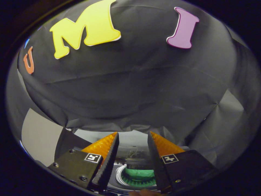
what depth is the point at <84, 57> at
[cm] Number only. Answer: 28.9
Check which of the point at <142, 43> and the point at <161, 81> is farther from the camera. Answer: point at <161, 81>
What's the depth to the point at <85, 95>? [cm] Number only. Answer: 47.2
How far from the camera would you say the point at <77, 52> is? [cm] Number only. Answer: 26.3
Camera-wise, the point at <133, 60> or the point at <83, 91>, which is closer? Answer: point at <133, 60>
